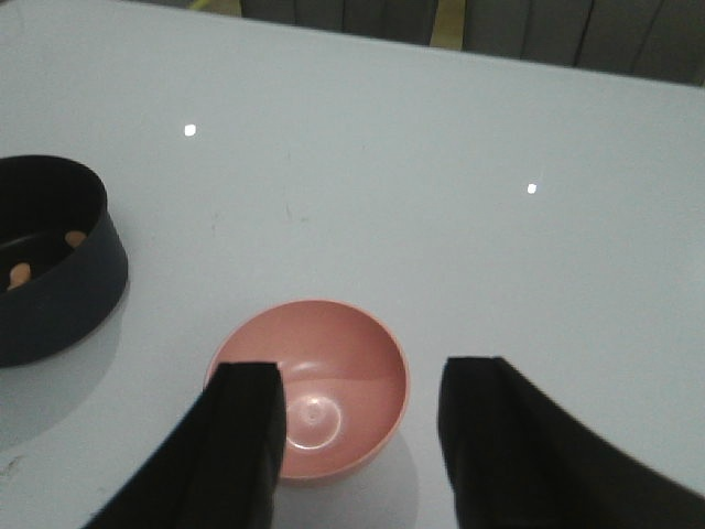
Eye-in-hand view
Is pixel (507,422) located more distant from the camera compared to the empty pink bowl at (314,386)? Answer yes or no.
No
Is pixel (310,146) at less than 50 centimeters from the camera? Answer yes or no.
No
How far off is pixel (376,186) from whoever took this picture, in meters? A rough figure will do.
0.60 meters.
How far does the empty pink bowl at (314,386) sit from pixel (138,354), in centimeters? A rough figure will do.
It comes to 15 centimeters.
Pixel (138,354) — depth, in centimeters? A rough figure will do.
Approximately 44 centimeters.
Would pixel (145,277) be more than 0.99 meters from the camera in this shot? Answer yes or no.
No
